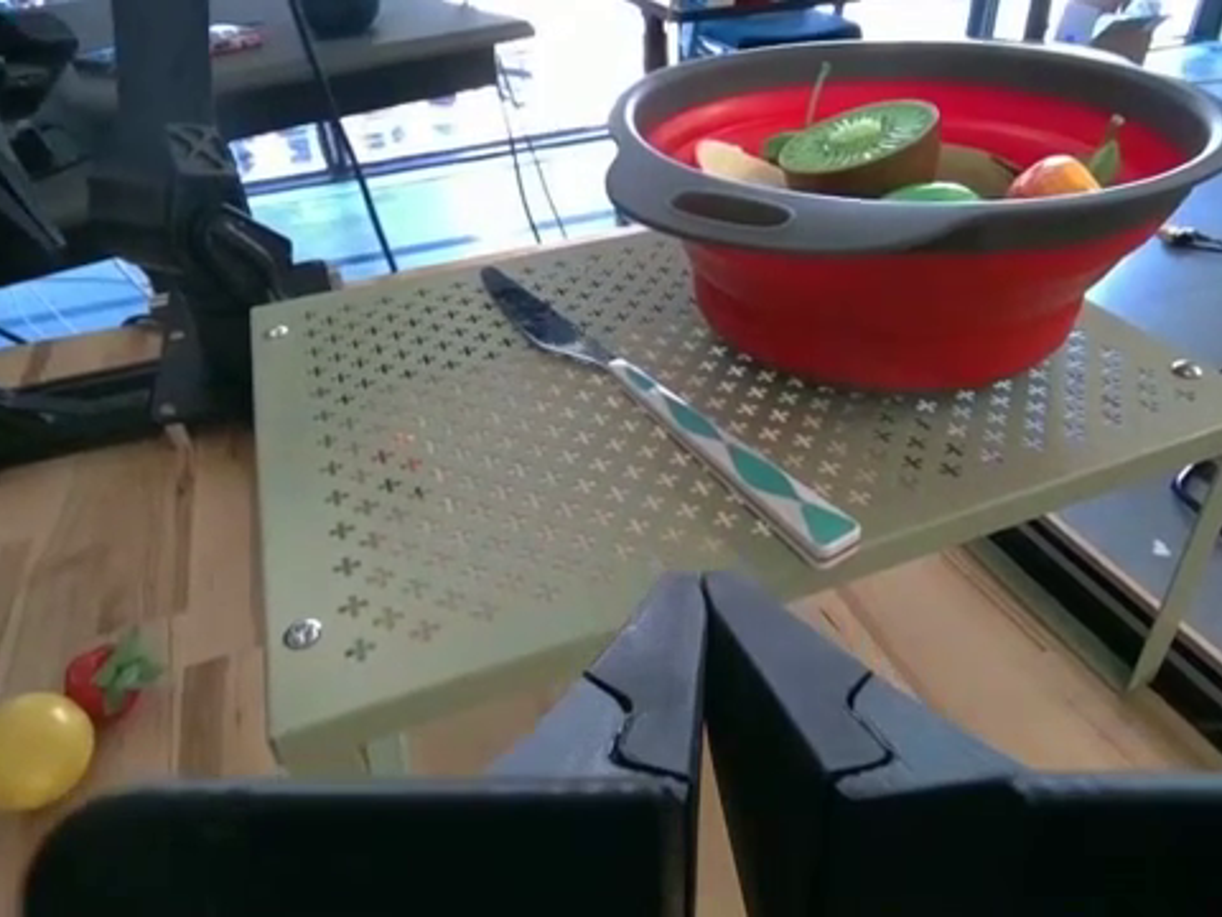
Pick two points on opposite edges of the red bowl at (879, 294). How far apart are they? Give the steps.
Real size ≈ 14.5 cm
Edge pixels: (630, 216), (1167, 216)
Apparent size = 1167 - 630 = 537 px
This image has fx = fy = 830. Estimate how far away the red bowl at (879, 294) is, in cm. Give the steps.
Depth = focal length · real size / apparent size = 830 · 14.5 / 537 = 22.4 cm
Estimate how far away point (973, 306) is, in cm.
23.4
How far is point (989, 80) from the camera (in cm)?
34.0
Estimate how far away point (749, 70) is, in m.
0.344
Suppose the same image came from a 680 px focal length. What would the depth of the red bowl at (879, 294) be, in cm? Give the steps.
Depth = focal length · real size / apparent size = 680 · 14.5 / 537 = 18.4 cm
